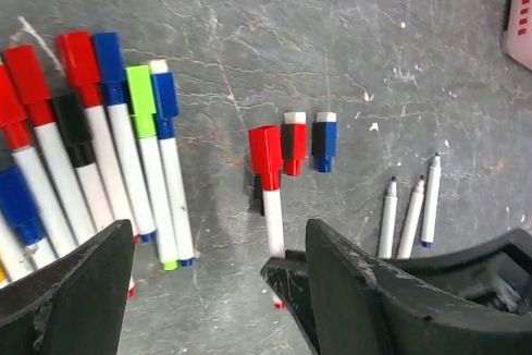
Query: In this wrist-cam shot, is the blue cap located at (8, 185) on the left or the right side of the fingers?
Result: left
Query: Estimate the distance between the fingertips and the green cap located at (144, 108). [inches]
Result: 3.4
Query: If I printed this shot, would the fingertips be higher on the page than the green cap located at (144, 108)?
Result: no
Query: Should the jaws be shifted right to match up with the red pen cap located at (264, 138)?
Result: yes
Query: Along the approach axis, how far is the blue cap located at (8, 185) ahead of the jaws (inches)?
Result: 1.2
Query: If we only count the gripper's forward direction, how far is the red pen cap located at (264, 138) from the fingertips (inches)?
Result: 2.8
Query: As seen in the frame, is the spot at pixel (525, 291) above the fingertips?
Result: no
